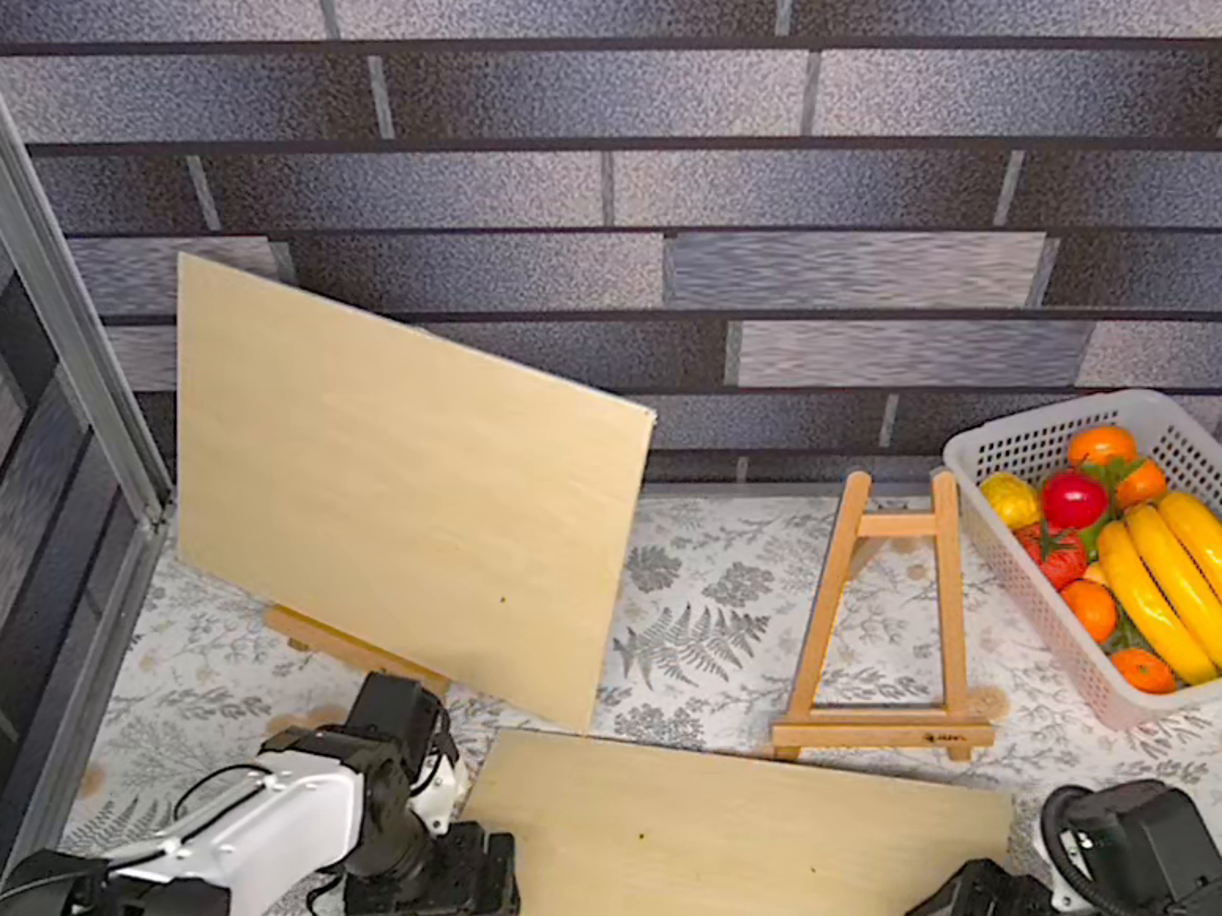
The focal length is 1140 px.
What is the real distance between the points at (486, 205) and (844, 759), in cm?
59.2
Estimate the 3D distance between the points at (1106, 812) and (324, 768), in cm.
44.0
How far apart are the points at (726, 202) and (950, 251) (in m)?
0.22
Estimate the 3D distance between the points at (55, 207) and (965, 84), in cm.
79.3
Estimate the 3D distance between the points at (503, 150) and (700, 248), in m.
0.20
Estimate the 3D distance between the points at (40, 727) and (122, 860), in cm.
64.8
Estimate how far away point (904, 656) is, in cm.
109.8
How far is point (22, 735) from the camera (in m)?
1.03
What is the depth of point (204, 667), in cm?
109.6
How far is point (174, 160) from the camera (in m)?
0.98
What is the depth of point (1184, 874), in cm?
60.0
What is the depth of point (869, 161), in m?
0.99
